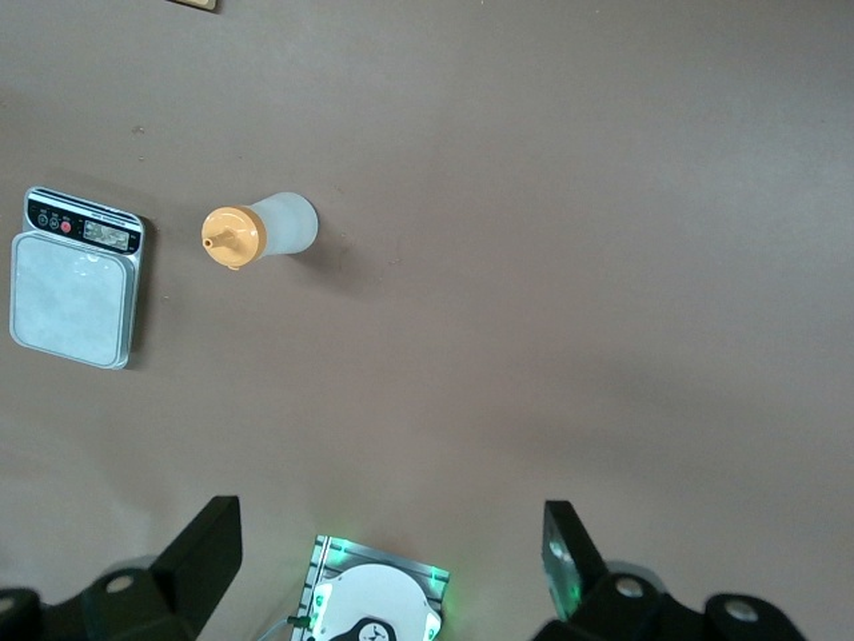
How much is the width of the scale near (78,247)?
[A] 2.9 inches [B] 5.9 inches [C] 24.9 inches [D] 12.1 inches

[B] 5.9 inches

